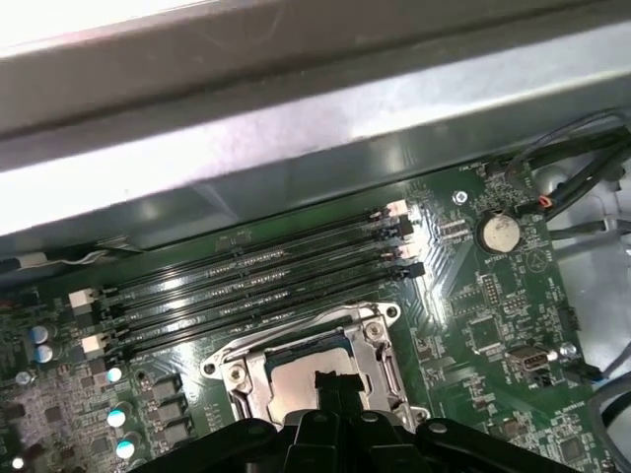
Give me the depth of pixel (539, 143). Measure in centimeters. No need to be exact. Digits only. 21
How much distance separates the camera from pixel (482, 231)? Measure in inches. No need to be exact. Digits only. 8
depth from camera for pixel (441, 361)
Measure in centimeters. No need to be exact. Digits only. 20
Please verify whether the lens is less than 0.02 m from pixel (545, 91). No
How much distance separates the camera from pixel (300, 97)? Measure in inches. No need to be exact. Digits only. 2
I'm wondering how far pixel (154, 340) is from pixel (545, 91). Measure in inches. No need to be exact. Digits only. 7
